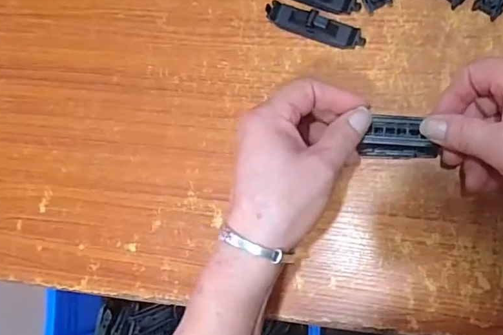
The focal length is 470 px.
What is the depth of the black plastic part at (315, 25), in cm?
37.1
